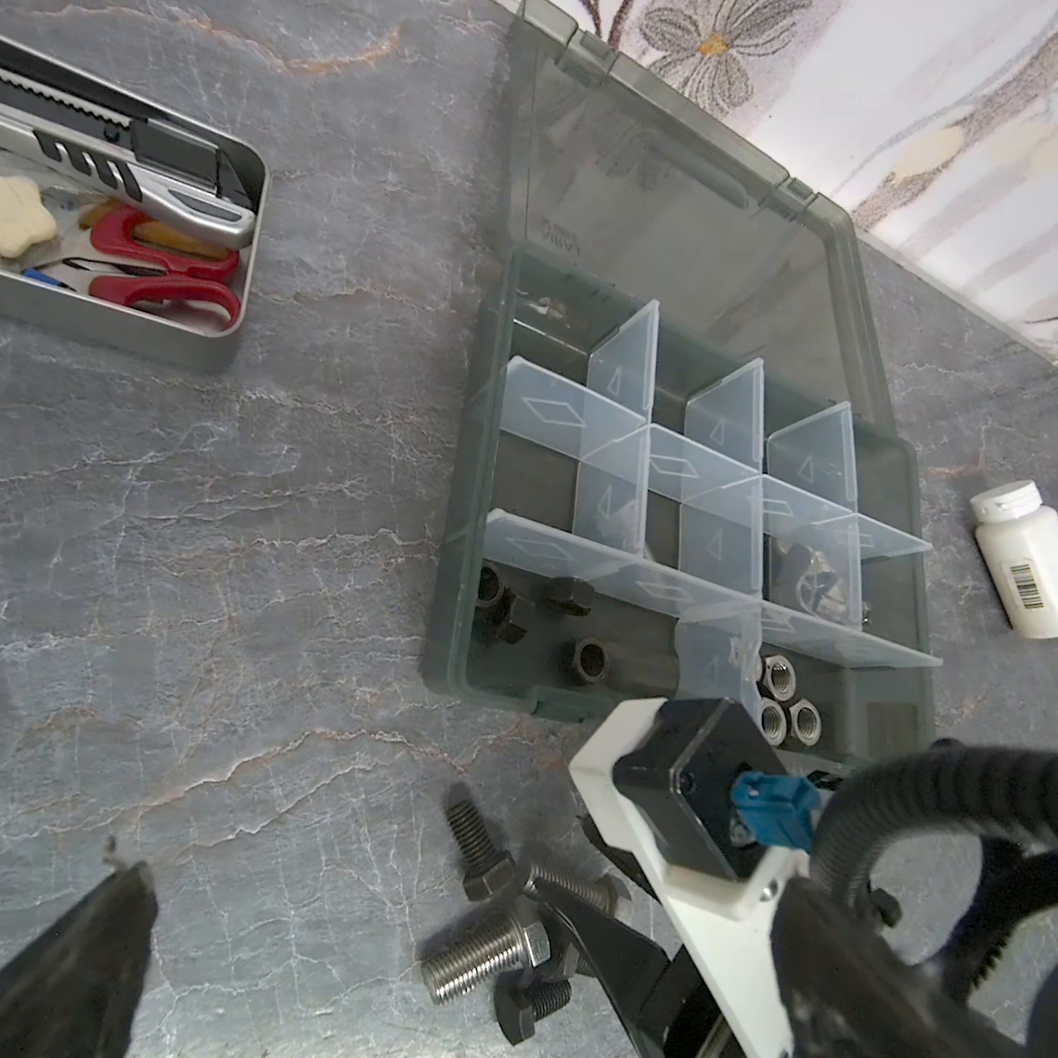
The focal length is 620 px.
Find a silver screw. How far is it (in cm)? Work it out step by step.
Pixel: (505, 946)
Opposite edges: (424, 980), (542, 924)
Size in pixels = √((542 − 424)² + (980 − 924)²) = 131 px
Physical size ≈ 5.0 cm
Depth = focal length × physical size ÷ size in pixels = 620 × 5.0 ÷ 131 = 23.7 cm
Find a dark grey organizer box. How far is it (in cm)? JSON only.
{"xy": [647, 208], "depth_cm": 39.3}
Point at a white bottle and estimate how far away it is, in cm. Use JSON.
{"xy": [1025, 544], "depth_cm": 45.5}
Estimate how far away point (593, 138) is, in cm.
38.2
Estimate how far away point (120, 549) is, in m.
0.230
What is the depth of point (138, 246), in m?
0.243
